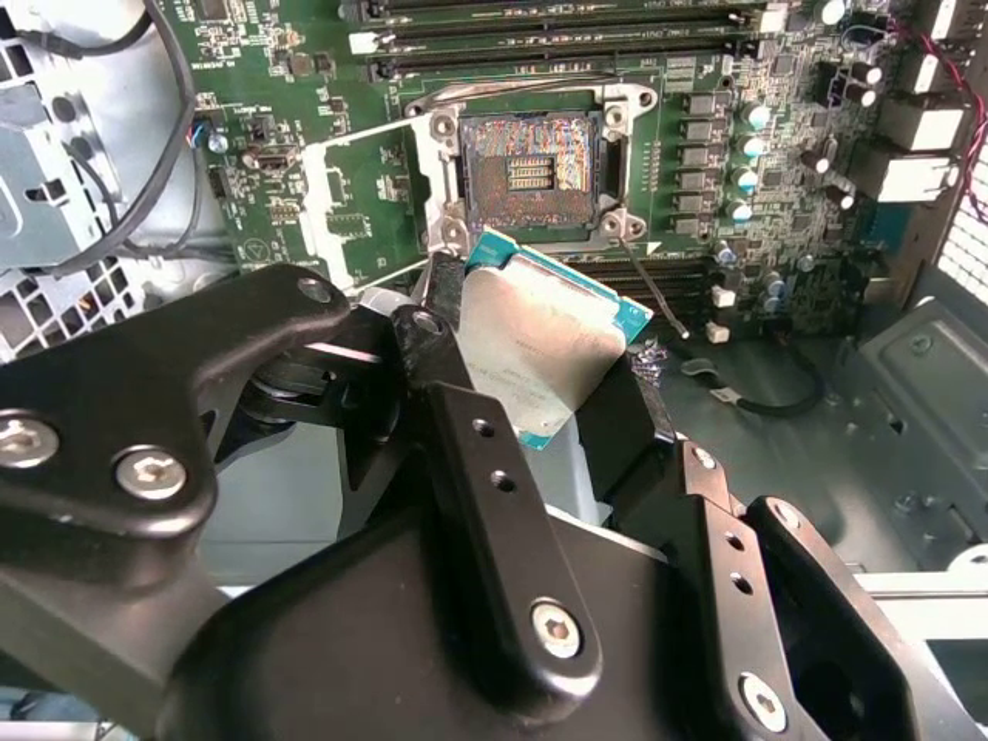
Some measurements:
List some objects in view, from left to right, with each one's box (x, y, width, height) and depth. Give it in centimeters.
black cable: [17, 11, 136, 49]; 24.3 cm
black cable: [63, 144, 173, 120]; 30.3 cm
green computer motherboard: [162, 0, 744, 332]; 26.2 cm
black cable: [668, 337, 158, 81]; 29.7 cm

